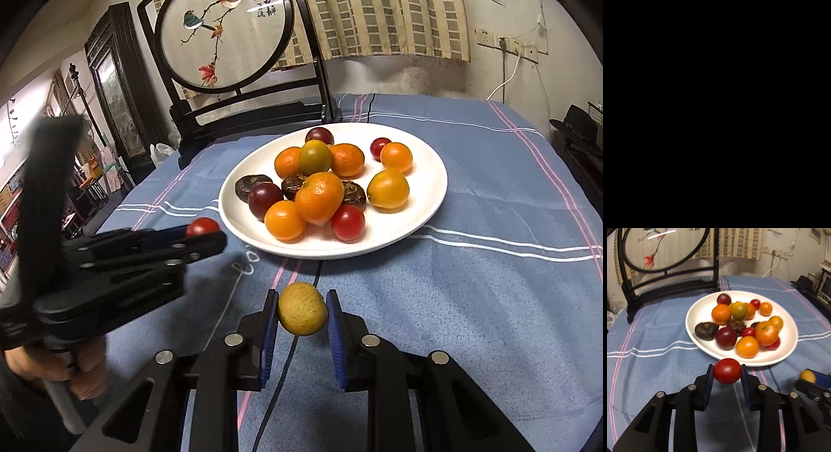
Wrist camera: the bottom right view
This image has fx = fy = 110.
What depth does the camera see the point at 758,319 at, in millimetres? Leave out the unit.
257
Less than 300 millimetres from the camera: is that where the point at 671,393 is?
yes
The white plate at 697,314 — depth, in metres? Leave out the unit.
0.250
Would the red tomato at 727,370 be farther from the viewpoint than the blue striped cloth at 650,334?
no
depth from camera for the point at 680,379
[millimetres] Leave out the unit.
162
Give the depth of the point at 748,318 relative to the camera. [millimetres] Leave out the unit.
244
